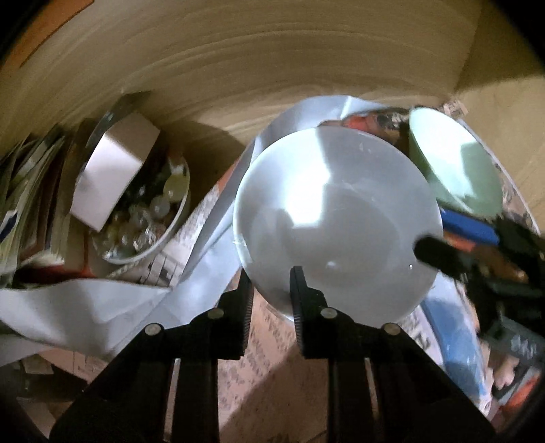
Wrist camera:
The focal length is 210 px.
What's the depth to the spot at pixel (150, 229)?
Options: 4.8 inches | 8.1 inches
4.8 inches

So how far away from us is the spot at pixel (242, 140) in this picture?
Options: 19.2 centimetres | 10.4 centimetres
19.2 centimetres

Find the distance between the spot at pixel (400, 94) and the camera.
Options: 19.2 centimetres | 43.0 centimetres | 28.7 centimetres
19.2 centimetres

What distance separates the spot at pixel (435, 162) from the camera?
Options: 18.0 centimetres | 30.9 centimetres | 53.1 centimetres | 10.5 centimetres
18.0 centimetres

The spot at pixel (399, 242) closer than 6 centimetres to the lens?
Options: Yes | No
No

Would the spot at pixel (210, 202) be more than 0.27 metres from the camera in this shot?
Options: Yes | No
No

